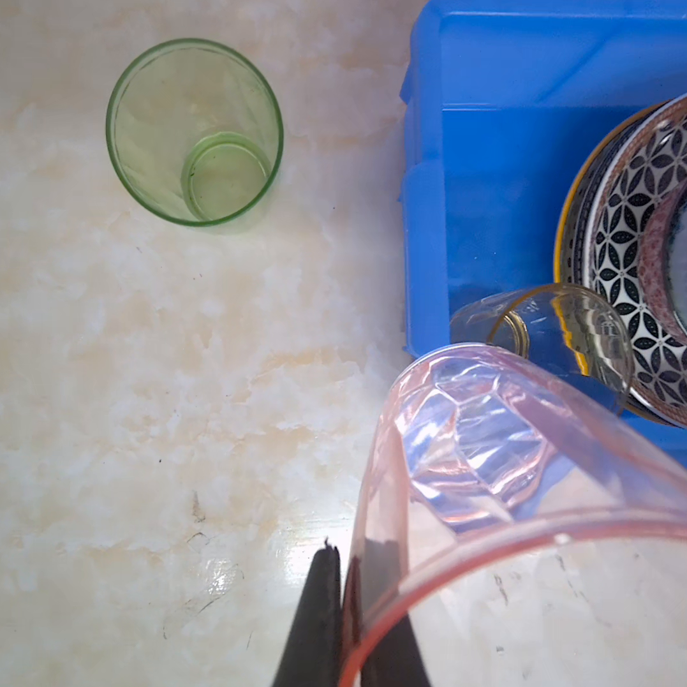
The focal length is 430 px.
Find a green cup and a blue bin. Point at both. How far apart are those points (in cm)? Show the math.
Green cup: pixel (221, 164), depth ≈ 29.5 cm
Blue bin: pixel (531, 71), depth ≈ 25.8 cm
Difference in the image plane ≈ 20.1 cm
Depth difference = 29.5 - 25.8 = 3.7 cm
Total distance = √(difference in the image plane² + depth difference²) = √(20.1² + 3.7²) = 20.4 cm
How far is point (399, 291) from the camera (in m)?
0.309
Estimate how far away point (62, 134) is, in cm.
28.6
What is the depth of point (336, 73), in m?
0.299
